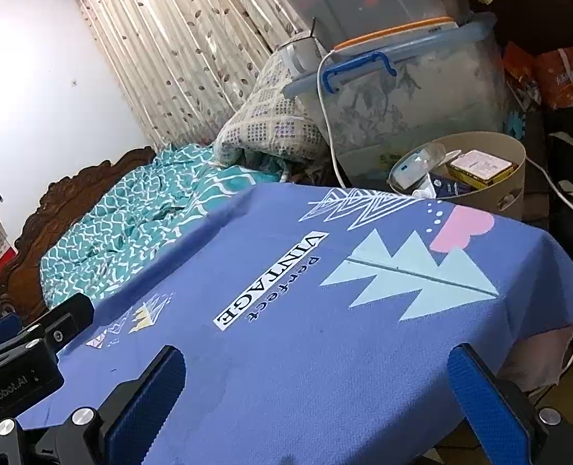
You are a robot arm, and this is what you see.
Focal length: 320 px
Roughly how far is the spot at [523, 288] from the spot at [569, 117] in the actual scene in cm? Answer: about 90.6 cm
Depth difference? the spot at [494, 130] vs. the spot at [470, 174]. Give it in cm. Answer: about 12.5 cm
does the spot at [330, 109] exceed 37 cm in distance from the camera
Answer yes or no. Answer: yes
